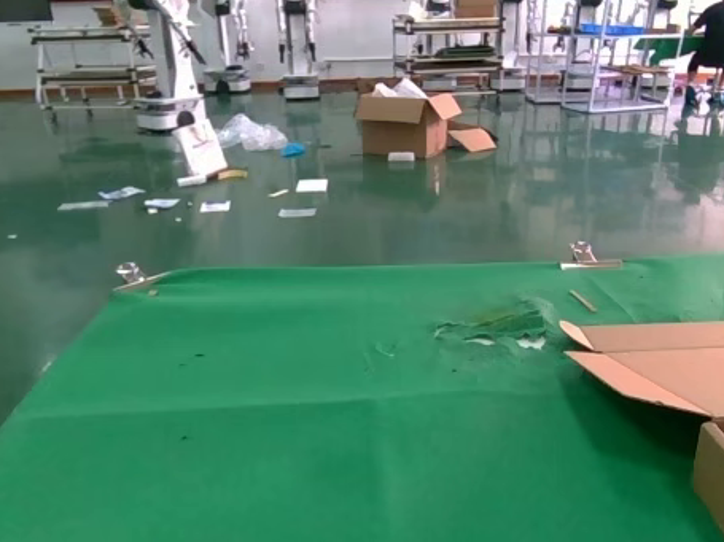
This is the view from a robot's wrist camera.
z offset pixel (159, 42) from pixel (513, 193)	1.34m.
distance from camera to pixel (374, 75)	5.72m.
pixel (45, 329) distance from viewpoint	2.14m.
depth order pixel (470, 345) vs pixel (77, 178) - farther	Pixel (77, 178).
